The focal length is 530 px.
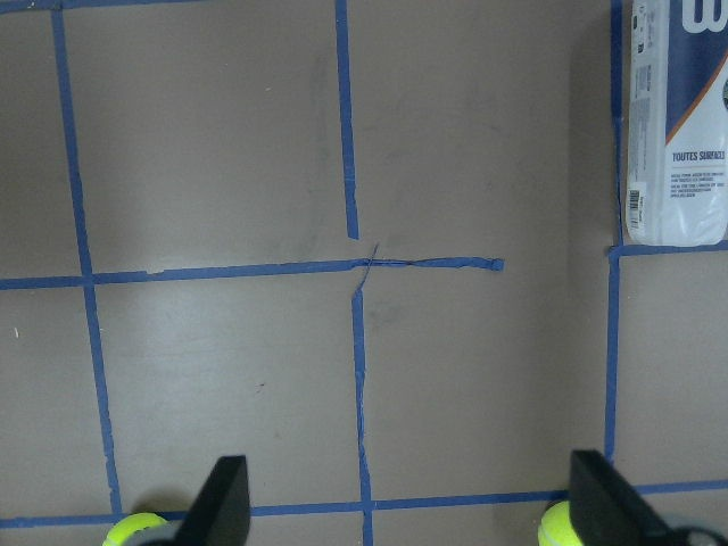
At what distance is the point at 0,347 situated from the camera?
49.1 cm

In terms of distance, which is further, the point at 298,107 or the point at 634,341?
the point at 634,341

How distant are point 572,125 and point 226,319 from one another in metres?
0.36

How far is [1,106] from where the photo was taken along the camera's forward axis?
1.505ft

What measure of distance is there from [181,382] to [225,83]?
10.88 inches

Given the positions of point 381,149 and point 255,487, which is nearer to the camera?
point 381,149

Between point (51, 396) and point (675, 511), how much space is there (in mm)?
619

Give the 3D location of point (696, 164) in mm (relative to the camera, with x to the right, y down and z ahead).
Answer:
(257, -86, 408)

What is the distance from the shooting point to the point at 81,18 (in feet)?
1.47

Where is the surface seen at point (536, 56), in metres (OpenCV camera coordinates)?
(0.149, -0.190, 0.459)

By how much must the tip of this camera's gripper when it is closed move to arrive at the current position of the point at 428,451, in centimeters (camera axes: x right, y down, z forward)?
(4.9, 11.3, 35.2)

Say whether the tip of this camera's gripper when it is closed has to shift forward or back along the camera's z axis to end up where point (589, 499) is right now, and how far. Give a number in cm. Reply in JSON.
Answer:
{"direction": "back", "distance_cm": 2.8}

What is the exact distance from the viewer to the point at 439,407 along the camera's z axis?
506mm

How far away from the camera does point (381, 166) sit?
471 mm

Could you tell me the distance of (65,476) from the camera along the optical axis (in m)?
0.51

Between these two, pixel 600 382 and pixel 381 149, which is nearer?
pixel 381 149

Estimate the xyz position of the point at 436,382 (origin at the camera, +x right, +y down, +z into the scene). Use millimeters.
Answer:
(67, 103, 502)

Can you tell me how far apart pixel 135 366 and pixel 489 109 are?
1.314 feet

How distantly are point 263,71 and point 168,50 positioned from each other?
0.08 m

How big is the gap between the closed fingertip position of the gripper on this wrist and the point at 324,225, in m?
0.34

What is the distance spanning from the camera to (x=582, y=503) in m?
0.14

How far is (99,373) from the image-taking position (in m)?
0.50

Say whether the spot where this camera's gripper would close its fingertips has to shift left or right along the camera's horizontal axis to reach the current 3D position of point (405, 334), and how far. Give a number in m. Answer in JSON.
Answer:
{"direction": "right", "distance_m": 0.025}

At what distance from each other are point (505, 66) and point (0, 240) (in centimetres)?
47.7

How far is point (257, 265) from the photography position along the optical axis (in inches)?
19.03
